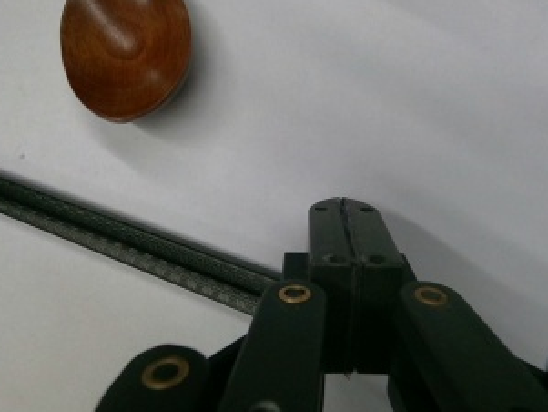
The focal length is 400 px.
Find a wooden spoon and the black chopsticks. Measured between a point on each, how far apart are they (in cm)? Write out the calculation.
Wooden spoon: at (128, 46), depth ≈ 12.9 cm
Black chopsticks: at (86, 228), depth ≈ 11.7 cm
Offset across the image ≈ 5.9 cm
Depth offset = 12.9 − 11.7 = 1.2 cm
Straight-line distance = √(offset across the image² + depth offset²) = √(5.9² + 1.2²) = 6.0 cm
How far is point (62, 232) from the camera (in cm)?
11.7
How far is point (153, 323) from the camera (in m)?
0.11
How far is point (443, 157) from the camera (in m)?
0.11
